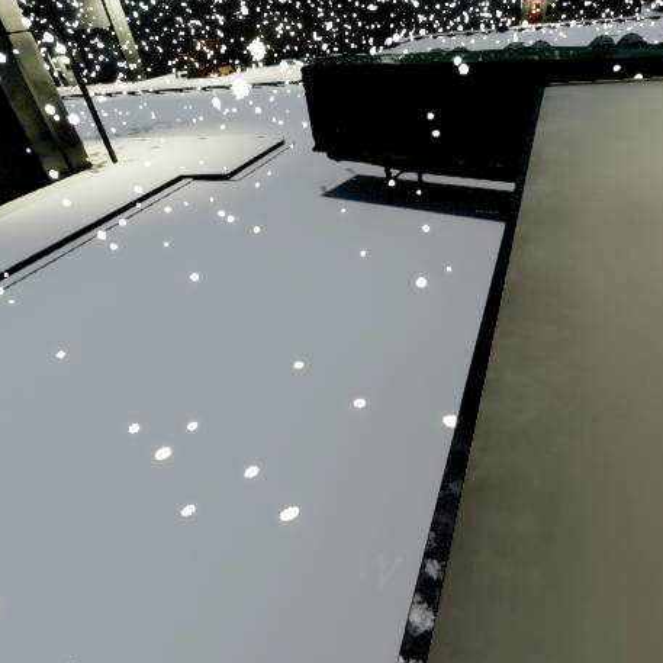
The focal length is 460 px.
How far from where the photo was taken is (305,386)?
783 cm

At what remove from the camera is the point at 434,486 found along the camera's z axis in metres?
5.81

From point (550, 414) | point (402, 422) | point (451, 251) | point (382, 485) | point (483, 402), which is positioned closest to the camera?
point (550, 414)

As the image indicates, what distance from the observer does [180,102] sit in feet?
116

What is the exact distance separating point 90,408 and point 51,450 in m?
0.90

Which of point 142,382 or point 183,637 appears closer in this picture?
point 183,637

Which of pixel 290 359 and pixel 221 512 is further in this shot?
pixel 290 359

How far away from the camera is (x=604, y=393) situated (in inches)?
56.6

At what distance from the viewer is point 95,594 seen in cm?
556

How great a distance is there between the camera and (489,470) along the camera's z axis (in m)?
1.29

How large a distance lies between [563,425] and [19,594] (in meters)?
6.73

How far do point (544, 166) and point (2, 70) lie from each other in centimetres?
2133

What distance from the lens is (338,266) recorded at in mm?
11138

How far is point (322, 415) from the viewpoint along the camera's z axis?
7.22m

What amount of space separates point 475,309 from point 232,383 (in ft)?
15.4

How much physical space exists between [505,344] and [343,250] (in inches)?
405

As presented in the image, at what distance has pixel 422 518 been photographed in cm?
548

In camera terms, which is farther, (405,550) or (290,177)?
(290,177)

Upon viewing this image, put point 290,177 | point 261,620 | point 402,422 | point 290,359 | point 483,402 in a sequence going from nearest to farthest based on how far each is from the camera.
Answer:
point 483,402, point 261,620, point 402,422, point 290,359, point 290,177

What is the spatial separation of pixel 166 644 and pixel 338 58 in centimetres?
1448

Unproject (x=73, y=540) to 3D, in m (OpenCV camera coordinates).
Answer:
(-3.22, 2.65, 6.22)

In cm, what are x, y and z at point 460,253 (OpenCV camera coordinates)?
(309, -184, 1073)

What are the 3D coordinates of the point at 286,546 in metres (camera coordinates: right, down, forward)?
(-0.51, 2.56, 5.56)
